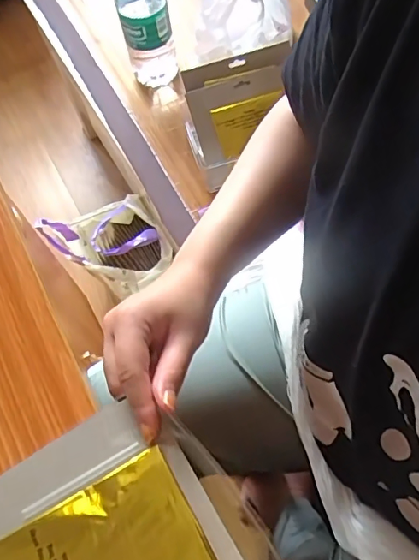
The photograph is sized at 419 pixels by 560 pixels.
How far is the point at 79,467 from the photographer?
0.324m

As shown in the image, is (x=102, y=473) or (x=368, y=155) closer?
(x=368, y=155)

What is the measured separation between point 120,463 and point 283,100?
342 millimetres

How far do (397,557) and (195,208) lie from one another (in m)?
0.527

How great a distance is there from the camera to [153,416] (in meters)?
0.322

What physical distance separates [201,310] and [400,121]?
193 millimetres

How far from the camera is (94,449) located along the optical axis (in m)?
0.327

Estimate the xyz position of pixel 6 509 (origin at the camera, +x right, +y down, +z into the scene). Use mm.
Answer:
(-126, 141, 317)

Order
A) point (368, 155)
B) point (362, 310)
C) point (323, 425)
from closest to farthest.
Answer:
1. point (368, 155)
2. point (362, 310)
3. point (323, 425)

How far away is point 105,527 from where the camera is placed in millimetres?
304

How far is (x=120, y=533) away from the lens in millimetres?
303

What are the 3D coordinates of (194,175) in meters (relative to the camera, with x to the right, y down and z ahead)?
(-0.025, -0.179, 0.823)

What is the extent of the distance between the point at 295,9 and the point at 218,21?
19.39 inches

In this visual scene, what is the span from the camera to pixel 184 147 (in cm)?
84.2

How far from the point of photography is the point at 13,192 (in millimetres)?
1260

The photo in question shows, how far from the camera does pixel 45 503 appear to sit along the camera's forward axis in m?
0.316

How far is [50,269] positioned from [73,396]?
1.818ft

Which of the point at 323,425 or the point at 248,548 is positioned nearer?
the point at 323,425

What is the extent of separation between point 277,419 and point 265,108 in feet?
1.726

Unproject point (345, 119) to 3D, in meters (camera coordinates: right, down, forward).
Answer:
(0.079, -0.092, 0.273)

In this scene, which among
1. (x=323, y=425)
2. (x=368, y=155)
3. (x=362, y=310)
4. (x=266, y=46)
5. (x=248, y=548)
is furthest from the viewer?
(x=248, y=548)

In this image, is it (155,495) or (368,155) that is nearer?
(368,155)

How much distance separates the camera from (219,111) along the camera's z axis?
79.9 cm
